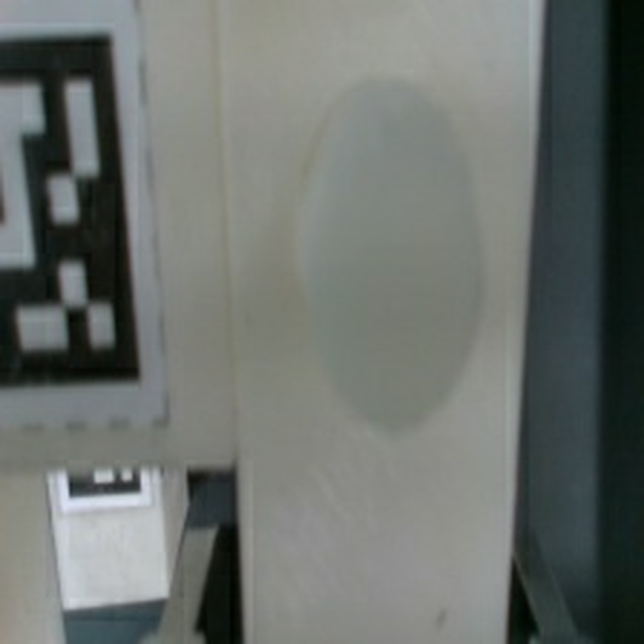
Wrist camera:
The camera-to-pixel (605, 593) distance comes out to 0.167m.
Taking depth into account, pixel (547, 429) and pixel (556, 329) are 0.020m apart.
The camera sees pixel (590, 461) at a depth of 0.158m.
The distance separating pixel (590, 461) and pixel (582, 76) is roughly 0.074m.
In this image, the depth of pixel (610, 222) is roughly 0.145m.
